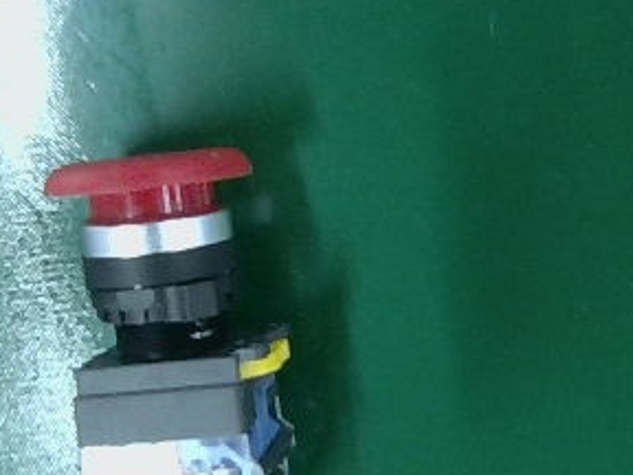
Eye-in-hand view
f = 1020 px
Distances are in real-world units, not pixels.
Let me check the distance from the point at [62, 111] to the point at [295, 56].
around 51 millimetres
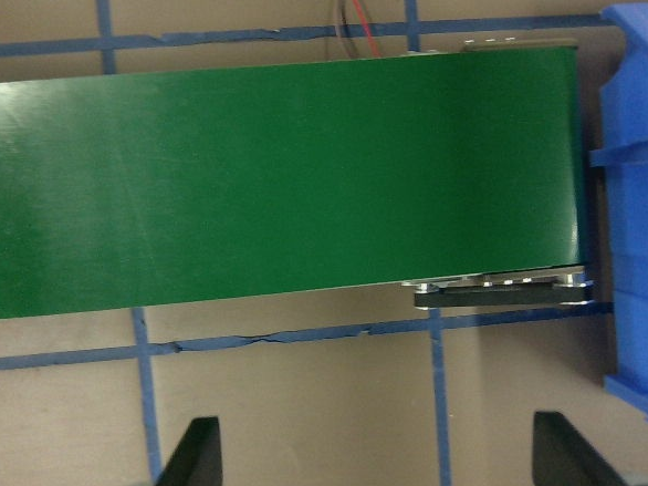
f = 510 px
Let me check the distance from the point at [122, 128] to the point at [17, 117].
around 65 millimetres
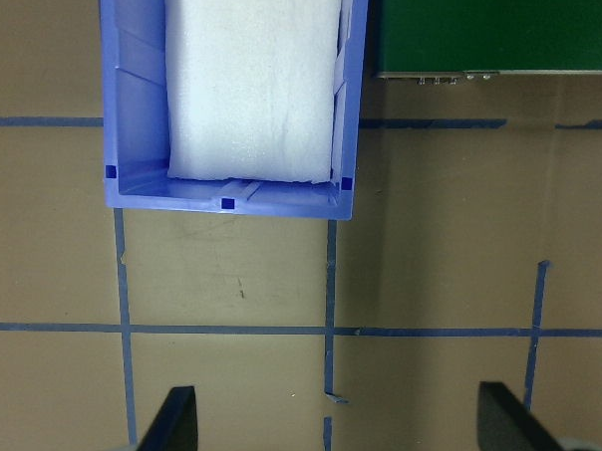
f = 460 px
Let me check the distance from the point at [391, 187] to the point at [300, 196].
around 139 millimetres
